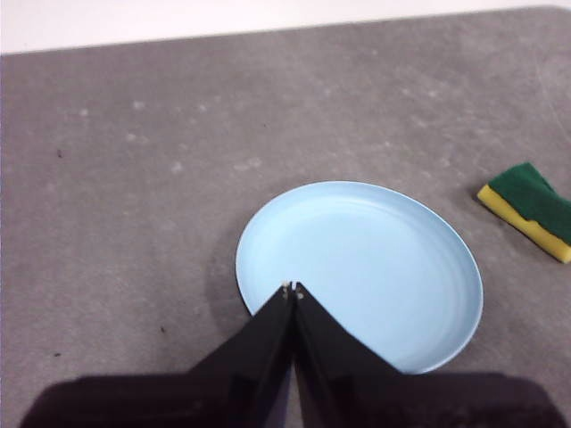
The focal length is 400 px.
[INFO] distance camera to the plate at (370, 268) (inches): 14.4
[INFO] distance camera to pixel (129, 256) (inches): 14.4
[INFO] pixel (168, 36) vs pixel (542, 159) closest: pixel (542, 159)
